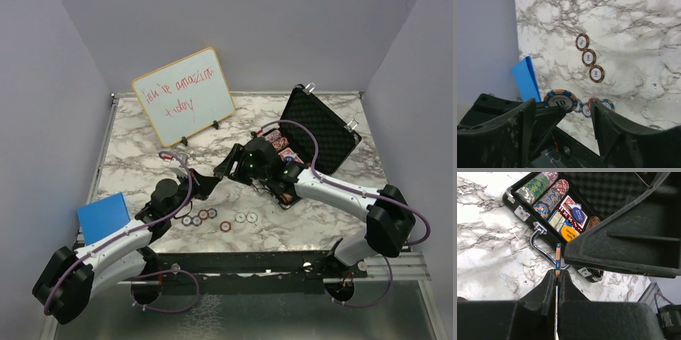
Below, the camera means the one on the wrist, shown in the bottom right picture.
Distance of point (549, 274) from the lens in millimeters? 124 mm
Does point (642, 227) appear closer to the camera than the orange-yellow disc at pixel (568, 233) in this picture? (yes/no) yes
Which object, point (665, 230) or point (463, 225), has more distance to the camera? point (463, 225)
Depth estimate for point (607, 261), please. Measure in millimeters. 116 mm
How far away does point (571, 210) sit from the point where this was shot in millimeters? 424 mm
